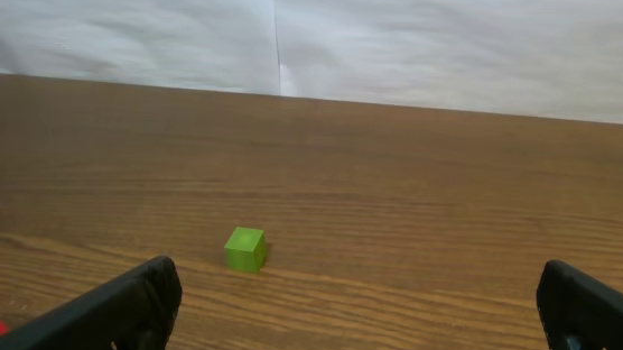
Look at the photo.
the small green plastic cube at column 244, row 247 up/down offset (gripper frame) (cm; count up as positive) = -13
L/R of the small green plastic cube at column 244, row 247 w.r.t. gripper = left
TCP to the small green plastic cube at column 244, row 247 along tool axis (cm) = 16
